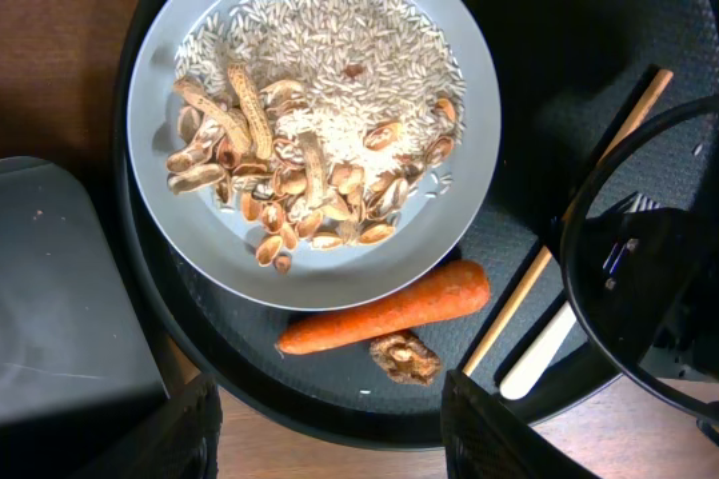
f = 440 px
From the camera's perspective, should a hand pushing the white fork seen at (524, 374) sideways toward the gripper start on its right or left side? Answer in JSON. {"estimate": "right"}
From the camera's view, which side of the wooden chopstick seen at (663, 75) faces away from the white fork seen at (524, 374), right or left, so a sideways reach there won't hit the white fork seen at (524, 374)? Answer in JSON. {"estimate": "right"}
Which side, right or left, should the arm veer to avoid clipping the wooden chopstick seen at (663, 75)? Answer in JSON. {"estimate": "left"}
